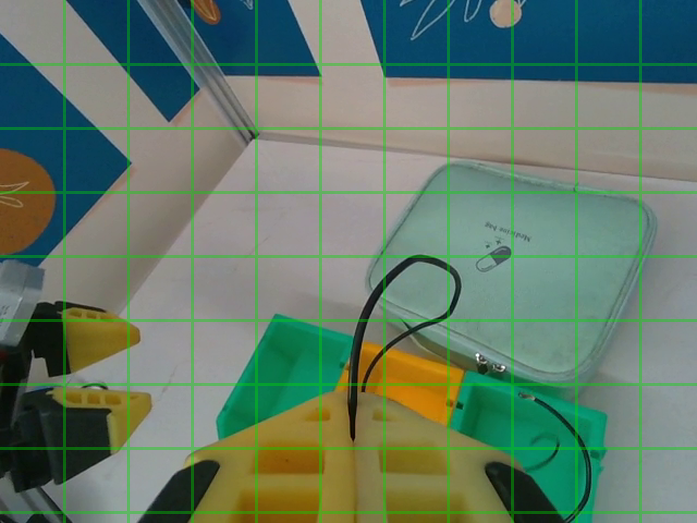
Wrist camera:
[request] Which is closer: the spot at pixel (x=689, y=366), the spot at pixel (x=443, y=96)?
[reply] spot at pixel (x=689, y=366)
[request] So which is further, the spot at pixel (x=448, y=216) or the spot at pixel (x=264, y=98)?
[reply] spot at pixel (x=264, y=98)
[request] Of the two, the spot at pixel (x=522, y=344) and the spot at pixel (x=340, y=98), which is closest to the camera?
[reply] spot at pixel (x=522, y=344)
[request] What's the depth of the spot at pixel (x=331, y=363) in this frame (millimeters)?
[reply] 549
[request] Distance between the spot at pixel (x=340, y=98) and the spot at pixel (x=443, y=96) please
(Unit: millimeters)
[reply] 194
